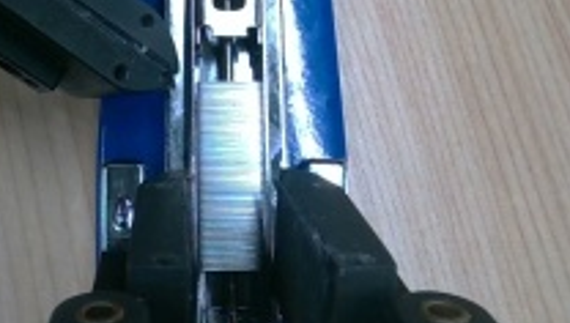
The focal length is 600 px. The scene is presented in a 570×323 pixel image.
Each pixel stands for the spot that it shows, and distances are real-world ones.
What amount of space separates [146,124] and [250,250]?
0.050 m

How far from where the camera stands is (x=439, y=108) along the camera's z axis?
0.513 ft

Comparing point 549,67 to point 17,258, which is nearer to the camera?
point 17,258

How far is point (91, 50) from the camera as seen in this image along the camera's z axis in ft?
0.351

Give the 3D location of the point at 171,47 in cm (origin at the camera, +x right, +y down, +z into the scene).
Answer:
(-2.2, -2.2, 11.3)

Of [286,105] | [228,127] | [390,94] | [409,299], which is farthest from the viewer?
[390,94]

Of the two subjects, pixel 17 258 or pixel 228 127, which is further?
pixel 17 258

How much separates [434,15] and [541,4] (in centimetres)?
2.8

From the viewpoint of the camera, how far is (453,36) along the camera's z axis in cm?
15.9

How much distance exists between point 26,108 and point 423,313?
109mm

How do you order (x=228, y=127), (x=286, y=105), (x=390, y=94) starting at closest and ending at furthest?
1. (x=228, y=127)
2. (x=286, y=105)
3. (x=390, y=94)

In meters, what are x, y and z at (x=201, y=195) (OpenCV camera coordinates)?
(-0.013, 0.005, 0.092)

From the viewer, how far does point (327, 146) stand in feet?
0.442

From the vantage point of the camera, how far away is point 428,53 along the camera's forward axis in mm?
158

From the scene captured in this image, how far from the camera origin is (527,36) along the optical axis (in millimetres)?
163

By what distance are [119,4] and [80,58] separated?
1.3 centimetres

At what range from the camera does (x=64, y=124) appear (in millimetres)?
140

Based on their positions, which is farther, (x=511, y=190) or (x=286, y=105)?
(x=511, y=190)

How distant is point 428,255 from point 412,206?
0.49 inches

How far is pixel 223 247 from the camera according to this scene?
3.65 inches

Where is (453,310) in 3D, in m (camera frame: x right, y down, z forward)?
(0.019, 0.017, 0.071)

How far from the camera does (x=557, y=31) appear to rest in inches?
6.46
